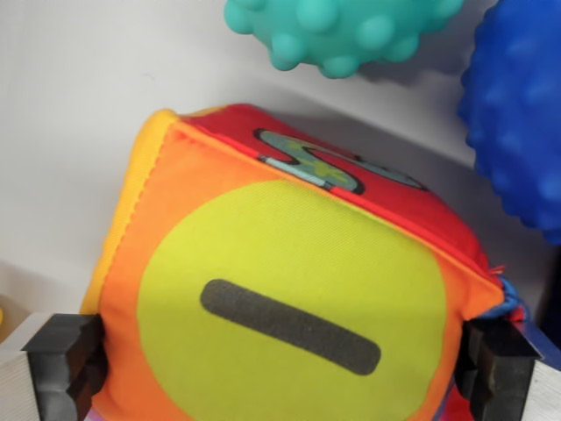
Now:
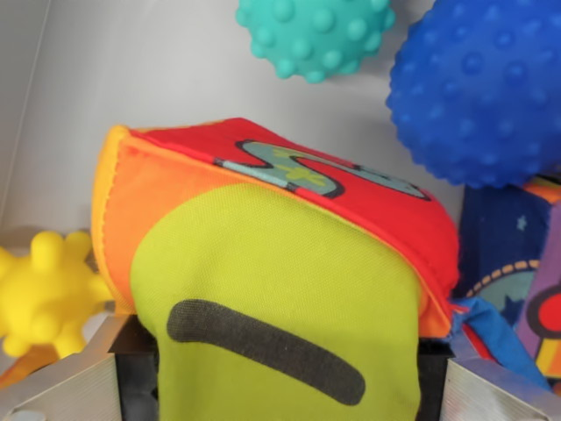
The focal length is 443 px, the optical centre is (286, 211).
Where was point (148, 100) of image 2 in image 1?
[74, 105]
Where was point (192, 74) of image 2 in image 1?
[141, 64]
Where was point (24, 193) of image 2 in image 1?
out of view
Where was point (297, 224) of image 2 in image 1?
moved
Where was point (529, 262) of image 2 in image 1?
out of view
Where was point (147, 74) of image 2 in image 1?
[71, 66]
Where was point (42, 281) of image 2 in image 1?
out of view
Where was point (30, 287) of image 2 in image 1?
out of view
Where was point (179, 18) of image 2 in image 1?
out of view
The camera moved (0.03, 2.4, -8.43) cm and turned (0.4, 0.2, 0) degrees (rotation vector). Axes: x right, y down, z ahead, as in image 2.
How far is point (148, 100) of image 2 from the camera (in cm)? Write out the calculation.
In image 1: (74, 105)
Lens distortion: small
Without the rotation = (74, 105) rotated by (-0.4, -0.2, 0) degrees = (72, 108)
Parallax in x = 72 − 148 = -76 px
Pixels from centre = 72 − 286 = -214 px
Depth = (focal length × move right − pixels from centre × move ahead) ÷ parallax = (443 × 0.03 − (-214) × (-8.43)) ÷ (-76) = (13.29 − 1804.02) ÷ (-76) = -1790.73 ÷ (-76) = 23.6 cm
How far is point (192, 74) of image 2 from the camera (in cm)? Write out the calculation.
In image 1: (141, 64)
Lens distortion: small
Without the rotation = (141, 64) rotated by (-0.4, -0.2, 0) degrees = (140, 67)
Parallax in x = 140 − 192 = -52 px
Pixels from centre = 140 − 286 = -146 px
Depth = (focal length × move right − pixels from centre × move ahead) ÷ parallax = (443 × 0.03 − (-146) × (-8.43)) ÷ (-52) = (13.29 − 1230.78) ÷ (-52) = -1217.49 ÷ (-52) = 23.4 cm
